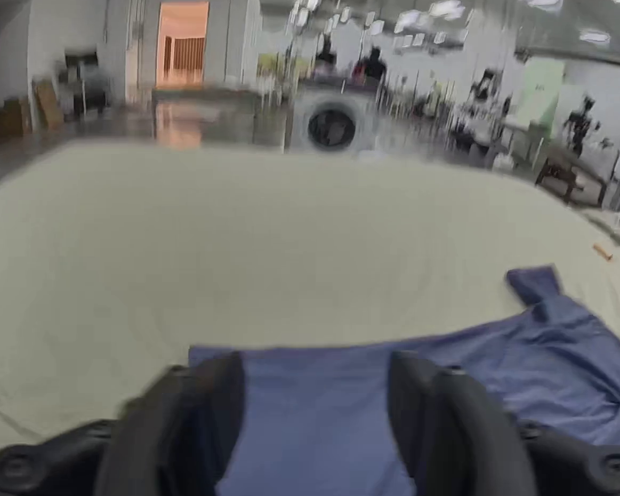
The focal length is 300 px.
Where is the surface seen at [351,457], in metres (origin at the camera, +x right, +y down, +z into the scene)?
(0.035, 0.183, 0.223)

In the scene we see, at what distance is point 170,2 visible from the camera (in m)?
4.656

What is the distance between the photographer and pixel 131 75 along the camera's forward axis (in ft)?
16.442

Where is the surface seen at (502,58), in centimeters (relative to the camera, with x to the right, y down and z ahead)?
(471.0, -451.4, 535.0)

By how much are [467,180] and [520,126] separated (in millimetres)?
4686

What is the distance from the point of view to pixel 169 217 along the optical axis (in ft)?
1.773

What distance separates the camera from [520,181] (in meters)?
1.176

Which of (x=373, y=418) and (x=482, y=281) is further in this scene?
(x=482, y=281)

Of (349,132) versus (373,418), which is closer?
(373,418)

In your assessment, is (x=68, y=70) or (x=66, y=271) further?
(x=68, y=70)

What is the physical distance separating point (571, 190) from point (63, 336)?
2.702 m

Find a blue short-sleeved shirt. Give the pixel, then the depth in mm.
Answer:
(330, 449), 230 mm

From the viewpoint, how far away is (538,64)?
390.4cm

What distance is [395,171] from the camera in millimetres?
979

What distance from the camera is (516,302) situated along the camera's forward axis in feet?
1.452

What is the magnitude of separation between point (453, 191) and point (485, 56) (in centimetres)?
725.0

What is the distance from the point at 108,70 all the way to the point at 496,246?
704.8 cm

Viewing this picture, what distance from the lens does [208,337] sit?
0.328m
